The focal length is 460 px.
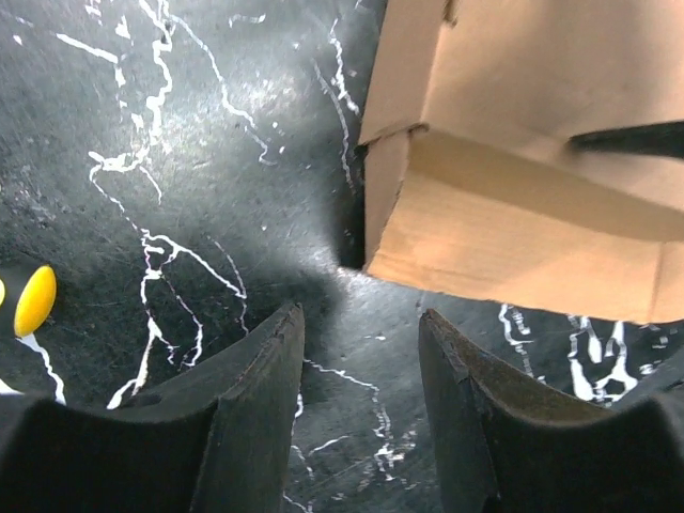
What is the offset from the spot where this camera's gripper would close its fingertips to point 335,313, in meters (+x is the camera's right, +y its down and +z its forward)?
(-0.008, 0.004, 0.036)

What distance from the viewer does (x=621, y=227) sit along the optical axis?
20.8 cm

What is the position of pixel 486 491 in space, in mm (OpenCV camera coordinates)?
(21, 34, 65)

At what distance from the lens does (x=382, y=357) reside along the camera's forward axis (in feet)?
0.634

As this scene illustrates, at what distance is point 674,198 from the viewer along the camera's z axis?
168mm

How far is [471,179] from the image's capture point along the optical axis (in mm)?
178

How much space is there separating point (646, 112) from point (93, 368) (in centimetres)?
21.6

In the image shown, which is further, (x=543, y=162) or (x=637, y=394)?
(x=637, y=394)

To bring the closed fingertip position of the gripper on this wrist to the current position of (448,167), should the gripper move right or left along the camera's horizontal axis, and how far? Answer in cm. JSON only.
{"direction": "right", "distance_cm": 3.4}

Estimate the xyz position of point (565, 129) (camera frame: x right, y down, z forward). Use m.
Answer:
(0.076, -0.043, 0.151)

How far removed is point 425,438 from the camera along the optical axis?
0.203m

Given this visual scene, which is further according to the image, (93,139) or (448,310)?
(448,310)

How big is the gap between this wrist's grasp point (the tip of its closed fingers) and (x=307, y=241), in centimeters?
4.3

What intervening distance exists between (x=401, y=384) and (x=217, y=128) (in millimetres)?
126

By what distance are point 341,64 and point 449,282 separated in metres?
0.099

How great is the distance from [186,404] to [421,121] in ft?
0.329

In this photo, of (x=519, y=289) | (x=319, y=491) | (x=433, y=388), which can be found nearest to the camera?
(x=433, y=388)

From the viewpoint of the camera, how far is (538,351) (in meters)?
0.220

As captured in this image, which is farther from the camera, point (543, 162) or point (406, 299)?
point (406, 299)

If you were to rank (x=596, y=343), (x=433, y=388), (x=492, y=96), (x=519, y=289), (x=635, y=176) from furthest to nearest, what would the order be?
1. (x=596, y=343)
2. (x=519, y=289)
3. (x=635, y=176)
4. (x=492, y=96)
5. (x=433, y=388)

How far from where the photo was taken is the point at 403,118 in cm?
14.5

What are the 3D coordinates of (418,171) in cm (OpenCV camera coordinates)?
(3.0, -3.3, 18.1)

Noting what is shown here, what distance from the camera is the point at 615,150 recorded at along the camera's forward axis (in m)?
0.135

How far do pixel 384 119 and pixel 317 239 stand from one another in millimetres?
52

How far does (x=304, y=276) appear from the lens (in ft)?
0.590

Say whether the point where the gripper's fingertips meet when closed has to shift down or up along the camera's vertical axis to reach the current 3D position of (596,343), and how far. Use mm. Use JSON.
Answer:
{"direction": "down", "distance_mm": 26}

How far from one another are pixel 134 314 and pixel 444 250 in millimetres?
122
